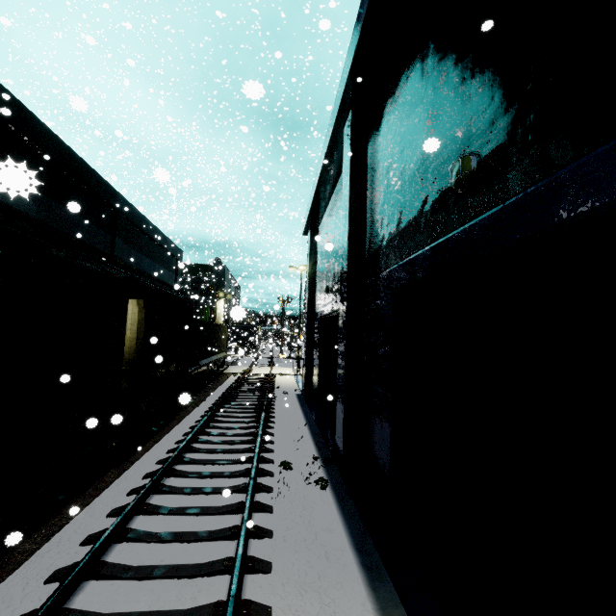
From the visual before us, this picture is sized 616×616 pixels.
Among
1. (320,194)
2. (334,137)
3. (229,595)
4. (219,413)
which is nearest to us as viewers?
(229,595)

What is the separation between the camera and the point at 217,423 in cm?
1177

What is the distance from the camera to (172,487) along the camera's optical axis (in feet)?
21.7

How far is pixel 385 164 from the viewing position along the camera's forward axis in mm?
7137

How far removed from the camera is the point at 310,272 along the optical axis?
1836 cm

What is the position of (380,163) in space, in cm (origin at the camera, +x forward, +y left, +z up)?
(749, -177, 352)

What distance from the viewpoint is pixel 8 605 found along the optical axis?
3850 millimetres

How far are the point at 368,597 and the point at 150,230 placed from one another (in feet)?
74.9

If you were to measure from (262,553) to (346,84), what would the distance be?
10234mm

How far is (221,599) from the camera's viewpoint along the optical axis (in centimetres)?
398

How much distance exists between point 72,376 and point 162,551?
12.2 feet

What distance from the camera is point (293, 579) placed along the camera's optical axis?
438cm

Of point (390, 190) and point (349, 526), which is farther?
point (390, 190)

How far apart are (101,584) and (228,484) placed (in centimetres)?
308

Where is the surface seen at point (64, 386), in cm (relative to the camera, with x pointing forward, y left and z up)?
(600, 474, -153)

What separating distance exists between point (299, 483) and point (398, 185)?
7113 millimetres

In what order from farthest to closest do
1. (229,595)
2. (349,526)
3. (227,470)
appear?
(227,470), (349,526), (229,595)

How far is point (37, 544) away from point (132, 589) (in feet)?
7.45

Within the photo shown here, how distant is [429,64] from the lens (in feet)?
16.9

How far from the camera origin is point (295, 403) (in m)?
16.2

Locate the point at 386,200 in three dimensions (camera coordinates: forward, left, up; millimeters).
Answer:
(6957, -1772, 2424)

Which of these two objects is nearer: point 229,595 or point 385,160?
point 229,595

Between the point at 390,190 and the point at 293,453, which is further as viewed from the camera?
the point at 293,453
